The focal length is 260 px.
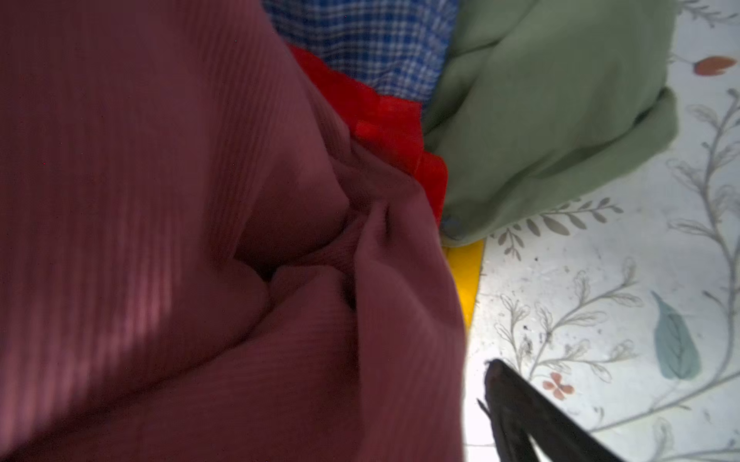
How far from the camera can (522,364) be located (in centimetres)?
14.6

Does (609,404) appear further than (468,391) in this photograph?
No

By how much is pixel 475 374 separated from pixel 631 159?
130mm

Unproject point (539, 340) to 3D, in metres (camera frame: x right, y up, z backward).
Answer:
(0.100, -0.060, -0.143)

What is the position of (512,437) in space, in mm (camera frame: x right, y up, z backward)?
(48, -62, -80)

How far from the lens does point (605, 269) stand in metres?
0.131

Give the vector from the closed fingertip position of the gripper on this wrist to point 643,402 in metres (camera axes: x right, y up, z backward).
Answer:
(0.133, -0.026, -0.025)

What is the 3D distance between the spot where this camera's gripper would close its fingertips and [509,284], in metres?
0.110

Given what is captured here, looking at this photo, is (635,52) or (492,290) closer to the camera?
(635,52)

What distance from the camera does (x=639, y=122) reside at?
0.109 meters

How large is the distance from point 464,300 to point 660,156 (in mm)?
116

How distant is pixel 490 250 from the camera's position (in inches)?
6.33

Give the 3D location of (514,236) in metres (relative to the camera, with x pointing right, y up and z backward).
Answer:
(0.094, -0.006, -0.154)

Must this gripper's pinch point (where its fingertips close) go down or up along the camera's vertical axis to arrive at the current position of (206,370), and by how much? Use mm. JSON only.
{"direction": "up", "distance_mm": 24}

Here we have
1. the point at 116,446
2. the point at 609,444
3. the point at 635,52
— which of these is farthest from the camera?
the point at 609,444

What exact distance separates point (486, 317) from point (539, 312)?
0.028 metres

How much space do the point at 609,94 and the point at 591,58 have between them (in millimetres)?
16

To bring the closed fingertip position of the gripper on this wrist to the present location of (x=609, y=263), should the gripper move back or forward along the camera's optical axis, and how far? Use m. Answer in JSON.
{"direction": "forward", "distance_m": 0.036}

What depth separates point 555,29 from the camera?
0.320 ft

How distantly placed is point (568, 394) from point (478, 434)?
0.177 ft

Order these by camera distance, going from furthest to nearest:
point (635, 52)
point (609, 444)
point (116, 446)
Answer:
point (609, 444), point (635, 52), point (116, 446)

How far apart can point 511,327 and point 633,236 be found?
0.072 m

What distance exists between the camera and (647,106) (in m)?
0.108

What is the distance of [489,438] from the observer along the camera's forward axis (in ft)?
0.493

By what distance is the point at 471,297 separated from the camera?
0.163 metres

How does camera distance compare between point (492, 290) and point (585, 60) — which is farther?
point (492, 290)

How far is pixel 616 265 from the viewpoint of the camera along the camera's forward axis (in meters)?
0.129
